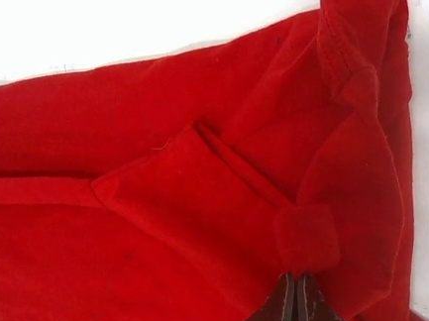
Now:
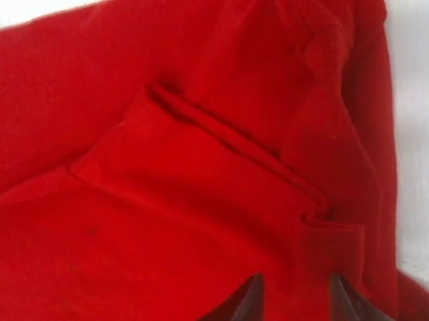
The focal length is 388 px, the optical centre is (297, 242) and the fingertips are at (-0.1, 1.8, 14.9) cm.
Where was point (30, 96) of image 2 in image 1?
[78, 129]
